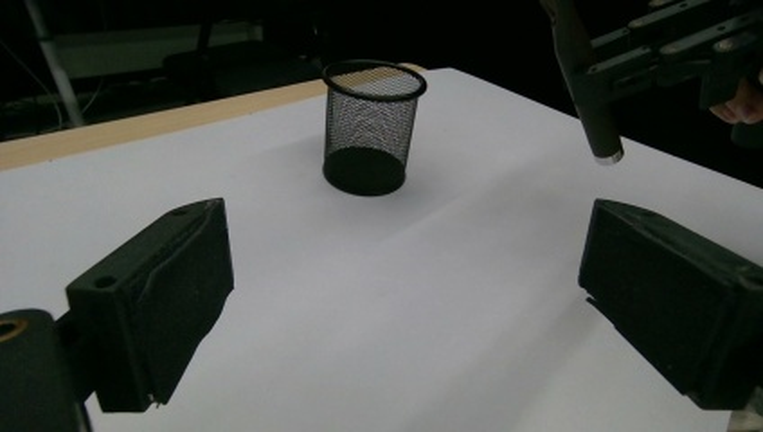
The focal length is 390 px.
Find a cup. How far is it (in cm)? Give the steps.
Pixel: (375, 164)
Opposite edges: (374, 60), (374, 195)
Size in the image = 195 - 60 = 135 px
Physical size ~ 12.8 cm
Depth = focal length * physical size / size in the image = 390 * 12.8 / 135 = 37.0 cm
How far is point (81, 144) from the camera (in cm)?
40.4
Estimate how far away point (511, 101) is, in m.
0.601
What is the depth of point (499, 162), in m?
0.448
